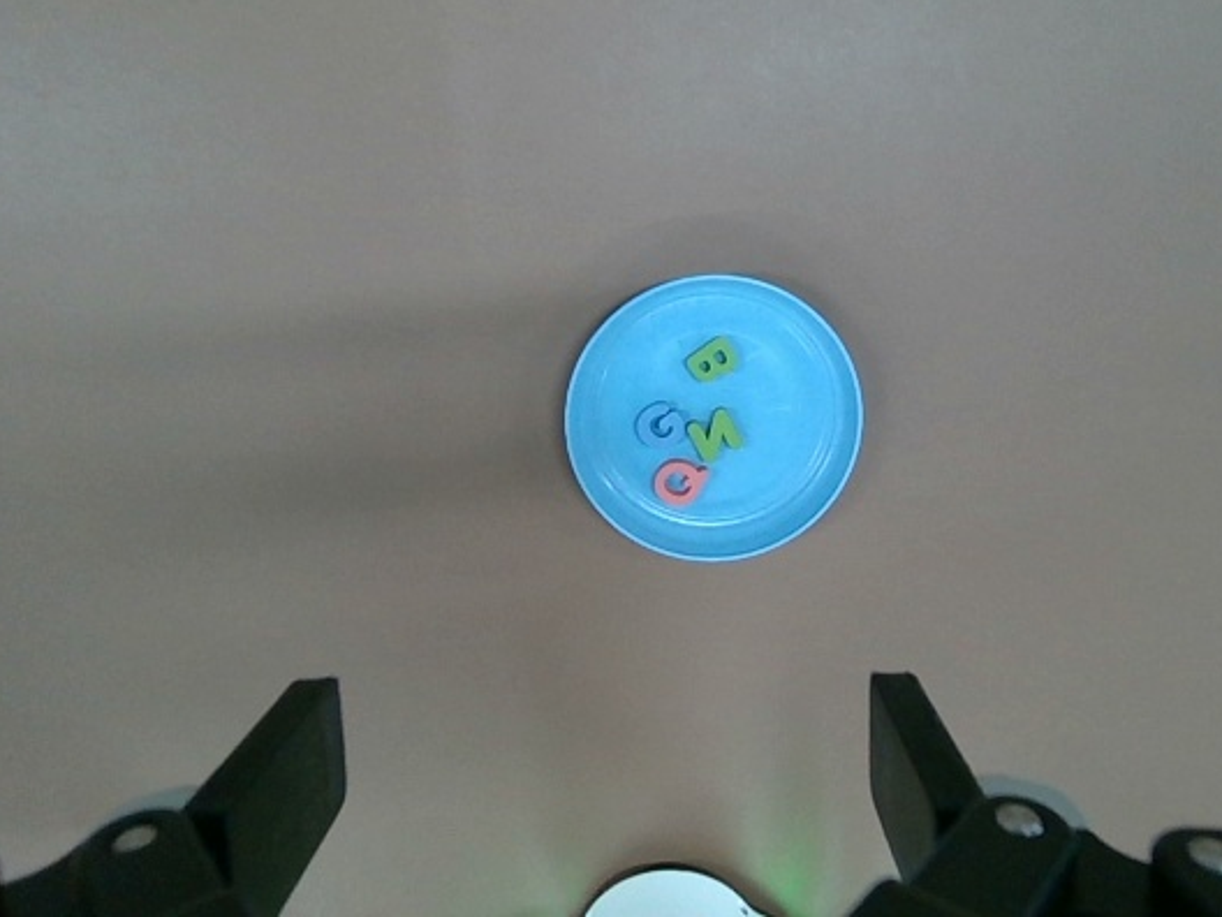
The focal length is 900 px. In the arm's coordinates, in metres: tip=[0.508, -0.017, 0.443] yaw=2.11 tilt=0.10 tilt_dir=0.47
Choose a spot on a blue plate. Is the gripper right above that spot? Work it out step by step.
Blue plate: pixel (713, 394)
Going straight down, the gripper lands at: (645, 315)
Gap right in the image ≈ 0.046 m
Gap up in the image ≈ -0.056 m
Image right, in the arm's axes = (cos(yaw), sin(yaw)) = (cos(2.11), sin(2.11)) = (-0.513, 0.858)
Image up, in the arm's axes = (-sin(yaw), cos(yaw)) = (-0.858, -0.513)
Move = gap right × image right + gap up × image up = 0.046 × (-0.513, 0.858) + (-0.056) × (-0.858, -0.513) = (0.024, 0.068) m
Target = tip + move = (0.508, -0.017) + (0.024, 0.068) = (0.532, 0.051) m
Distance to move = √(0.024² + 0.068²) = 0.072 m
Lined up (within 0.02 m)? 0.072 ≥ 0.02, so no
